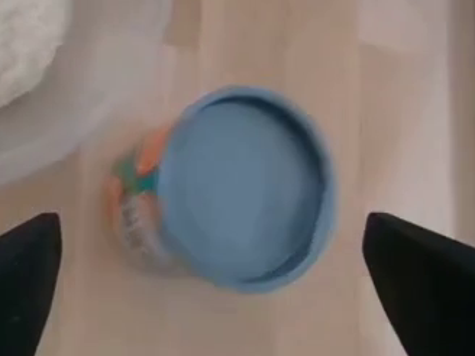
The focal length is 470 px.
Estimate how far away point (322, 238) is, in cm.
15.3
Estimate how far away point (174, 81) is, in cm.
20.5
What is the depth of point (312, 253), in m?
0.150
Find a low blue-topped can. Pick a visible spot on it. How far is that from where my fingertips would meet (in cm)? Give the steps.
Where the fingertips would meet: pixel (214, 245), depth ≈ 10.9 cm
Low blue-topped can: pixel (220, 187), depth ≈ 14.1 cm
Ahead = object depth - fingertip depth = 14.1 - 10.9 = 3.2 cm
Right of the fingertips ≈ 0.5 cm
Down from the fingertips ≈ -1.2 cm
Straight-line distance = sqrt(ahead^2 + right^2 + down^2) = sqrt(3.2^2 + 0.5^2 + (-1.2)^2) = 3.5 cm
